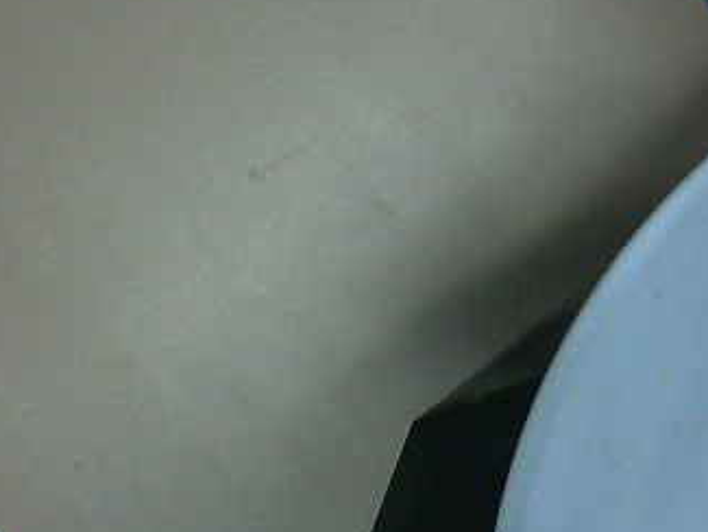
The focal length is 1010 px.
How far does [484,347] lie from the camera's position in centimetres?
24.1

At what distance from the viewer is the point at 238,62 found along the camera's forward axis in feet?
0.775

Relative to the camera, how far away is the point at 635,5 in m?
0.215

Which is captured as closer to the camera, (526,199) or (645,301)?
(645,301)

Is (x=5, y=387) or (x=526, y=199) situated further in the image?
(x=5, y=387)

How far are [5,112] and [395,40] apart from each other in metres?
0.098

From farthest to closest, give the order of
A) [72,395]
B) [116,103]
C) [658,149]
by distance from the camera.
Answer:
[72,395], [116,103], [658,149]

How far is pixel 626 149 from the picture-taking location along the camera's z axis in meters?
0.223

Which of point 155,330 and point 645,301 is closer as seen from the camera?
point 645,301

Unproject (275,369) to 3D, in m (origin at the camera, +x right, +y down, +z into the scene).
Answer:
(-0.019, 0.026, 0.253)

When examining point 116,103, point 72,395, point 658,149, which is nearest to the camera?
point 658,149

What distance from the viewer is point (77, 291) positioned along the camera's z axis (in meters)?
0.259

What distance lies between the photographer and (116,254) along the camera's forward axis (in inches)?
10.01

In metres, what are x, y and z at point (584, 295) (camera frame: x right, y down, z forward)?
(0.054, 0.007, 0.234)

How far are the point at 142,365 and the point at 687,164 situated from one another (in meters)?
0.142

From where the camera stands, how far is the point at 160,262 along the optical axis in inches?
9.94

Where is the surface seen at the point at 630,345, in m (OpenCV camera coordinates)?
(0.048, 0.014, 0.172)

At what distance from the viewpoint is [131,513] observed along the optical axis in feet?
0.892

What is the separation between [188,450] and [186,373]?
0.021 m

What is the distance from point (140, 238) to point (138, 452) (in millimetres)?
57

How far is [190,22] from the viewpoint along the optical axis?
23.6cm

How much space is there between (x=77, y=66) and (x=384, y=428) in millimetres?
115

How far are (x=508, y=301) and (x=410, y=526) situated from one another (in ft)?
0.220
